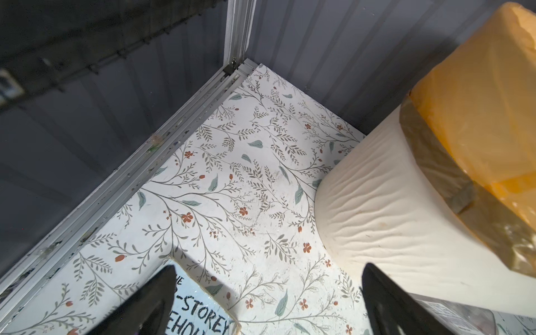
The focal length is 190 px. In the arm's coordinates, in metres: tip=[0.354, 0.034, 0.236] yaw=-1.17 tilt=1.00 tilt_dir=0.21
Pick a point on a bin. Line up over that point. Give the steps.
Bin: pixel (377, 208)
Spot straight below the gripper: (225, 275)
Error right in the image ~ 0.151 m
Error up in the image ~ 0.063 m
Image right, in the arm's axes = (cos(yaw), sin(yaw)) = (cos(-1.17), sin(-1.17)) = (0.390, -0.921)
Image up, in the arm's axes = (-sin(yaw), cos(yaw)) = (0.921, 0.390)
Move = error right * image right + error up * image up = 0.151 * (0.390, -0.921) + 0.063 * (0.921, 0.390) = (0.117, -0.115) m
Goal = tip + move = (0.354, 0.034) + (0.117, -0.115) = (0.471, -0.081) m
Distance to move = sqrt(0.117**2 + (-0.115)**2) = 0.164 m
Lined up already (within 0.02 m)? 0.164 >= 0.02, so no
